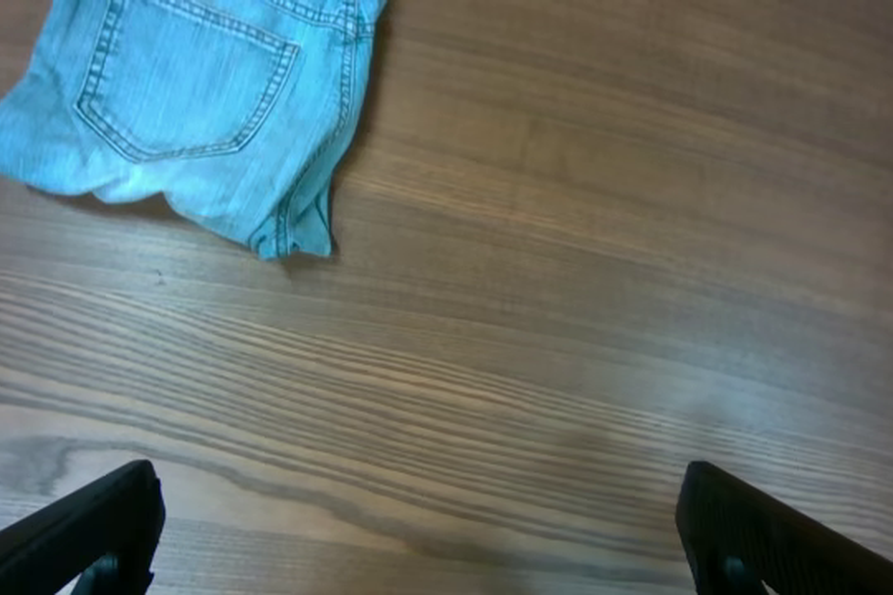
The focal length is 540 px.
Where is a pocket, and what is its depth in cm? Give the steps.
Pixel: (189, 68)
Endpoints: (92, 57), (265, 115)
Apparent span = √((265 - 92)² + (115 - 57)²) = 182 px
True span ≈ 12.2 cm
Depth = focal length × true span / apparent span = 540 × 12.2 / 182 = 36.2 cm
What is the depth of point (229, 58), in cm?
38.6
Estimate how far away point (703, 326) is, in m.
0.471
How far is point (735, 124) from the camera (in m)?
0.493
